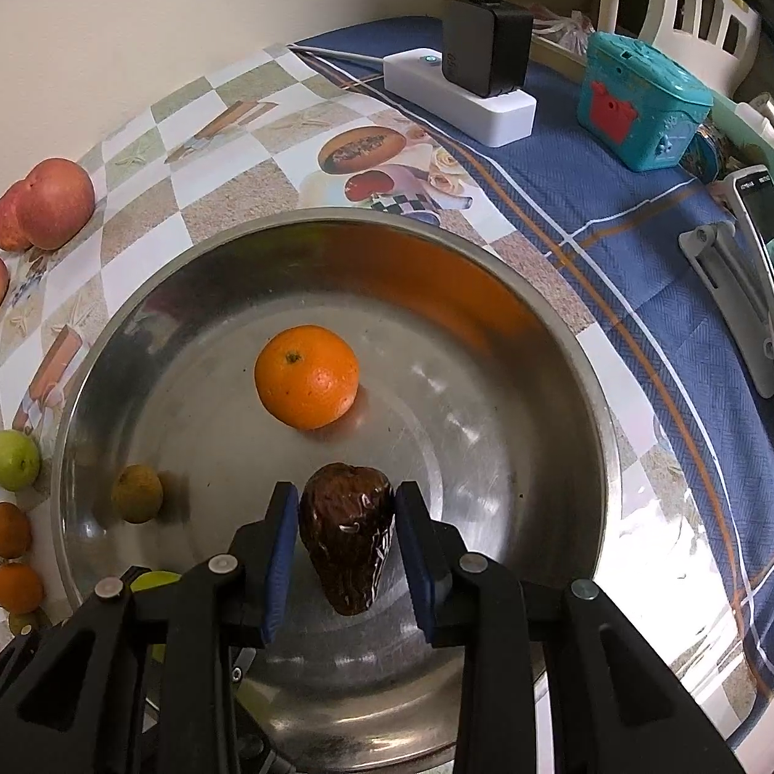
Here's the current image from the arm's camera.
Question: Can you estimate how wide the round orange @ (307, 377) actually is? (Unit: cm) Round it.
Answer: 4

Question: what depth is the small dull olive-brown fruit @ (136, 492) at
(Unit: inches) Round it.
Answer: 6

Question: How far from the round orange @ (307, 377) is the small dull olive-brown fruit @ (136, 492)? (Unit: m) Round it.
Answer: 0.09

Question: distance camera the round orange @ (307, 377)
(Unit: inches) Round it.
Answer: 5

